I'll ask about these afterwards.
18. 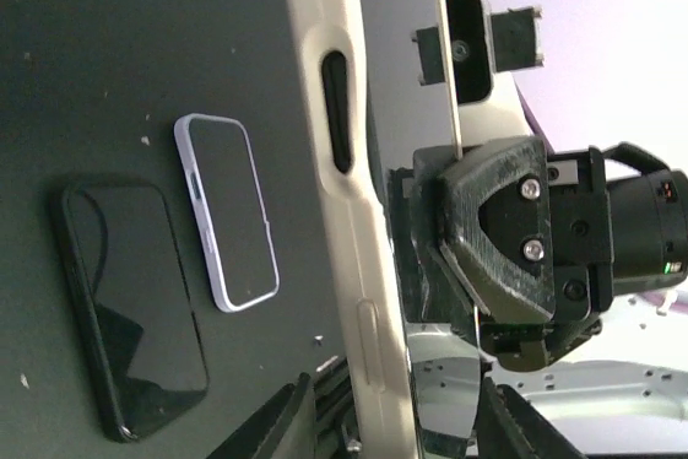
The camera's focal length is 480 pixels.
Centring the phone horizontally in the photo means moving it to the right.
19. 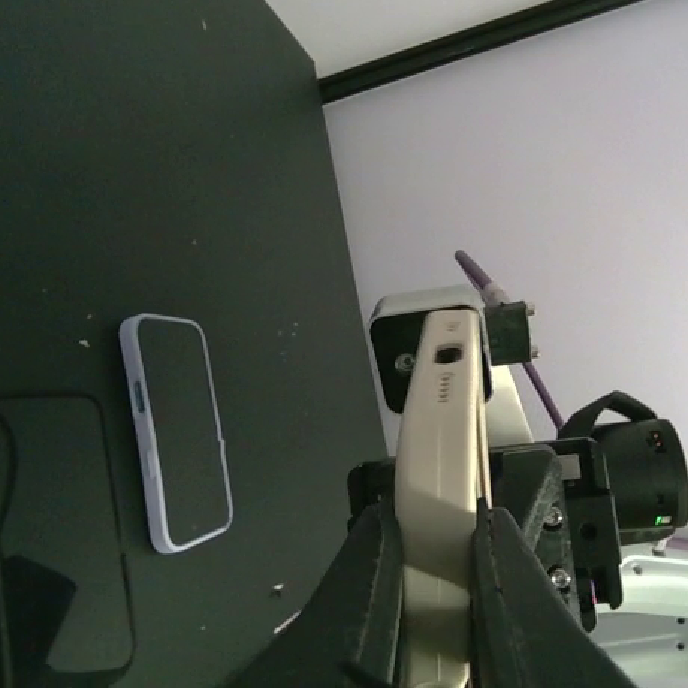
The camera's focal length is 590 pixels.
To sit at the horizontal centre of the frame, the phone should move right.
